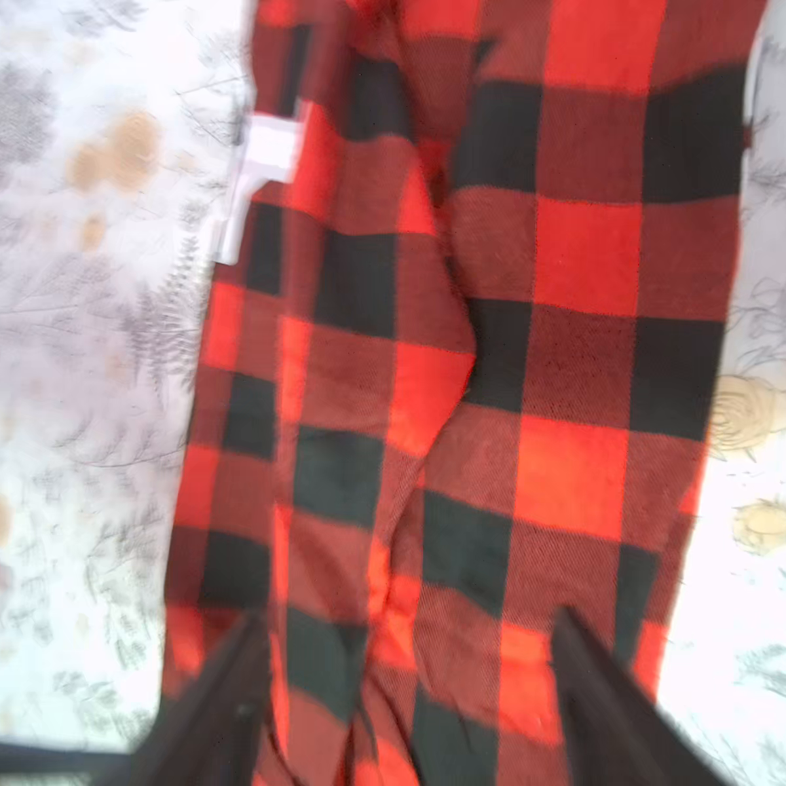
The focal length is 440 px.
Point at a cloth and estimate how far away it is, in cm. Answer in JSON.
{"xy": [465, 323], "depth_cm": 17.6}
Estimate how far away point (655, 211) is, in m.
0.163
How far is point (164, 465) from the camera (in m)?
0.265
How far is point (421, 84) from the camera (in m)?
0.189
